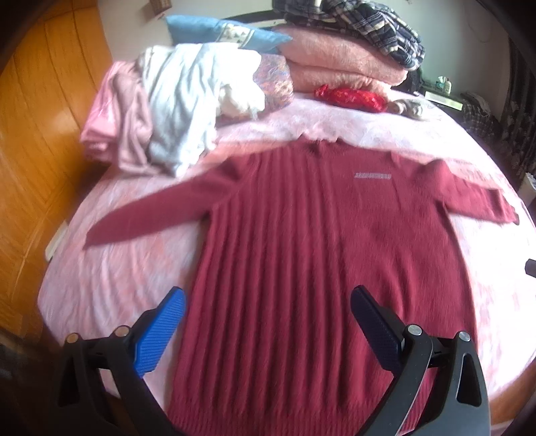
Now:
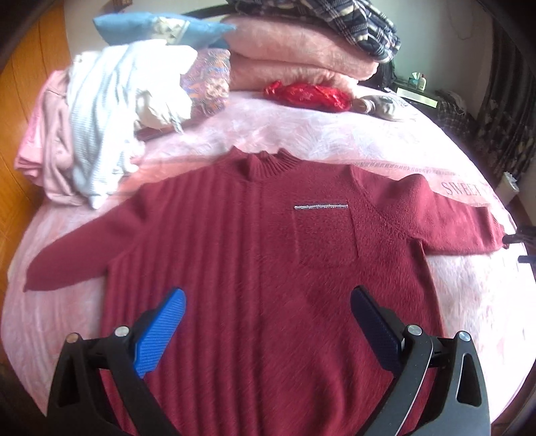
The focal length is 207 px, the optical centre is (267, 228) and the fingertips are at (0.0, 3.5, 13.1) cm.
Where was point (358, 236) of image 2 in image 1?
[400, 196]
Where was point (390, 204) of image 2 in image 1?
[420, 177]
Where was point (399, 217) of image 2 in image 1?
[427, 186]
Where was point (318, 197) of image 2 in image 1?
[370, 170]
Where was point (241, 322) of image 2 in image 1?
[327, 244]
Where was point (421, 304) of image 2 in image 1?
[447, 242]
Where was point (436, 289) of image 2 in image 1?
[457, 235]
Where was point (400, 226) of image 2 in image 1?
[428, 191]
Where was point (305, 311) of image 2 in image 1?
[370, 237]
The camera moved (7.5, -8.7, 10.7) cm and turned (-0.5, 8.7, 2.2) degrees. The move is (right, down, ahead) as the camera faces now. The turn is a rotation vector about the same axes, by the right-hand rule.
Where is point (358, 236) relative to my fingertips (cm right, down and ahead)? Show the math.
Match in image 1: (400, 196)
Lens distortion: too large to triangulate
Estimated depth ≈ 26.7 cm
Right of the camera ≈ 12.6 cm
Down from the camera ≈ 1.2 cm
Offset = (right, down, depth) − fingertips = (12.6, 1.2, 26.7) − (0.0, 3.5, 13.1) = (12.6, -2.3, 13.6) cm
Between the fingers? no
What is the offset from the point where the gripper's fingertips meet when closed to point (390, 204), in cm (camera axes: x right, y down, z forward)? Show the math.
Match in image 1: (420, 177)
Lens distortion: too large to triangulate
Estimated depth ≈ 29.2 cm
Right of the camera ≈ 20.0 cm
Down from the camera ≈ -3.9 cm
Offset = (right, down, depth) − fingertips = (20.0, -3.9, 29.2) − (0.0, 3.5, 13.1) = (20.0, -7.4, 16.1) cm
Between the fingers? no
